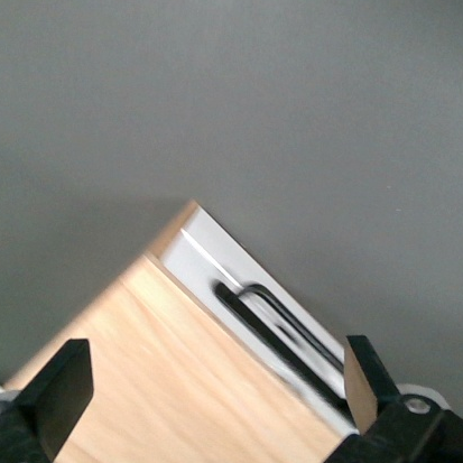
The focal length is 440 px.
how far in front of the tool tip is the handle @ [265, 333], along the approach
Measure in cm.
Roughly 23.7 centimetres.
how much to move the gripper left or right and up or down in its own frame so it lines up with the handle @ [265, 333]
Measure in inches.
Right: 1.1 inches, down: 3.3 inches.
